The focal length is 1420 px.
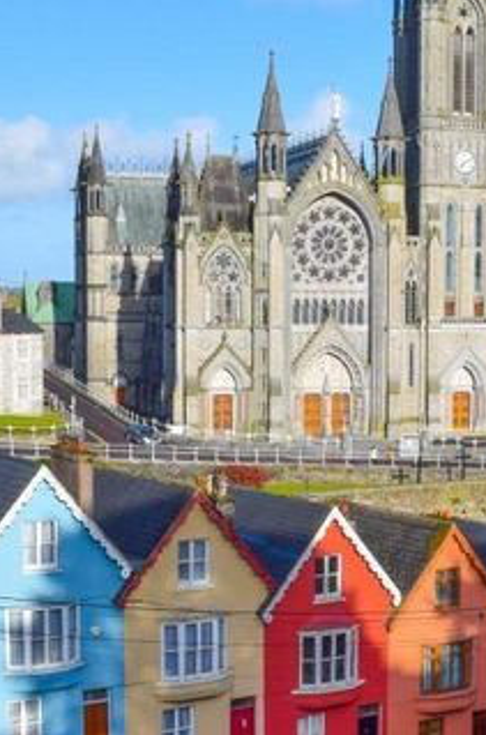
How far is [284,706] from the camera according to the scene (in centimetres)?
4049

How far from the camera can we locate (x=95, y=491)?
43.9 meters

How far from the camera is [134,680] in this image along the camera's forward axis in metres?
38.6

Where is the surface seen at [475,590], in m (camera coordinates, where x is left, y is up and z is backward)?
(-7.08, -6.82, -42.81)

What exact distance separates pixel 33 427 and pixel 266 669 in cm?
4010

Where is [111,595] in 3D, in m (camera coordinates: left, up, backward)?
(3.54, -6.19, -38.55)

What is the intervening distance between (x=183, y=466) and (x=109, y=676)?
31549mm

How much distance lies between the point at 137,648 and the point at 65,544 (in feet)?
11.5

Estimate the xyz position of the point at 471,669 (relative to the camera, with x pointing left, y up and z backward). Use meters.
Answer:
(-6.96, -9.24, -42.92)

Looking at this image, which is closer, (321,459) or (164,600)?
(164,600)

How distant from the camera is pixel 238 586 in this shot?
3993cm

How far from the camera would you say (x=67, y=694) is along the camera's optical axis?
125 ft

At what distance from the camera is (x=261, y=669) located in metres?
40.3

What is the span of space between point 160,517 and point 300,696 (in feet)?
21.6

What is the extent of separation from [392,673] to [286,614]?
161 inches

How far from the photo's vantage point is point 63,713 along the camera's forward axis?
124 ft

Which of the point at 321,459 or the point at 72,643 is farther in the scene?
the point at 321,459

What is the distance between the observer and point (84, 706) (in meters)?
38.2

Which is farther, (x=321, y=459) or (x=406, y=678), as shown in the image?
(x=321, y=459)

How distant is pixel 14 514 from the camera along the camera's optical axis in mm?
37510

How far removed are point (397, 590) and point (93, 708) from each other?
9.63 metres
